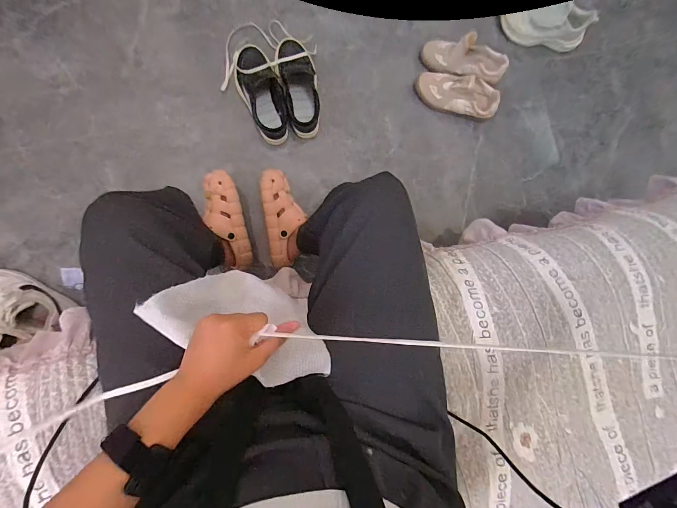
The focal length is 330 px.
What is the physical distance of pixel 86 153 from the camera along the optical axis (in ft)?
2.557

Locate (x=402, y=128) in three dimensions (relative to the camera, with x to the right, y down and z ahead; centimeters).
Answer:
(17.5, -34.1, 90.3)

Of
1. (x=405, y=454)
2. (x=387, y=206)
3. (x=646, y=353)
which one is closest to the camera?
(x=405, y=454)

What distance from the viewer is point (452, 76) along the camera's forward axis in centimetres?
90.6

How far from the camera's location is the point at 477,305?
496 millimetres

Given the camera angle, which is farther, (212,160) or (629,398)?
(212,160)

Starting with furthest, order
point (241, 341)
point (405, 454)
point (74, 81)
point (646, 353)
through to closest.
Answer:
point (74, 81) > point (646, 353) > point (405, 454) > point (241, 341)

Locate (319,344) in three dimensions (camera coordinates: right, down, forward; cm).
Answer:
(-2.3, 10.9, 40.1)

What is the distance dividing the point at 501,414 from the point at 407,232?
304 mm

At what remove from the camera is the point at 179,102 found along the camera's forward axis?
848 mm

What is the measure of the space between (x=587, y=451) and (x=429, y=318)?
13.01 inches

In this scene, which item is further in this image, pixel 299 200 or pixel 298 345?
pixel 299 200

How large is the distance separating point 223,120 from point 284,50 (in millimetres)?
242

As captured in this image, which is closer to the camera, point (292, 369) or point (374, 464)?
point (374, 464)

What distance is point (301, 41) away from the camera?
0.893m

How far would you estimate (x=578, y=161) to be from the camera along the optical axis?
96.4cm

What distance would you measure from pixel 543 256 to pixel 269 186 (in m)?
0.575

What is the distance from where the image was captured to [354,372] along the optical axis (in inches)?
15.65

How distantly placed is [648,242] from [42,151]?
1.264m

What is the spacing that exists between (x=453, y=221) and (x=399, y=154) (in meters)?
0.232

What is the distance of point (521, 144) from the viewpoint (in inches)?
36.93

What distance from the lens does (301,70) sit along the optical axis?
842mm

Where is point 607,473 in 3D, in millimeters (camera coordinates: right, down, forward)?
(405, 331, 500)
